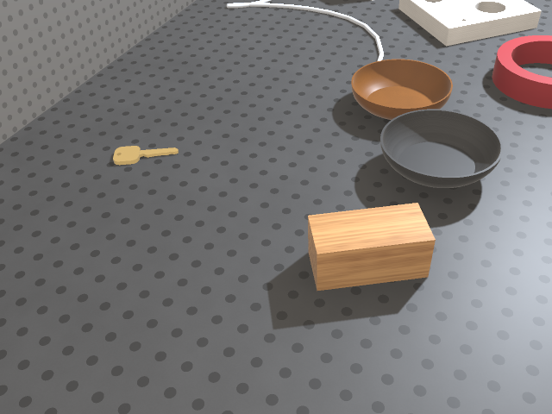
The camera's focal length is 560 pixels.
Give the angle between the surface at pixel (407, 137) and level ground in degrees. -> 42
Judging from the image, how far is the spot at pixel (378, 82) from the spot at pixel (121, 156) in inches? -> 10.0
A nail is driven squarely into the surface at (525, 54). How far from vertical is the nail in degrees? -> 90
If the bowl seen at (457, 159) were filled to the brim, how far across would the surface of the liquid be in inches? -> 3.5
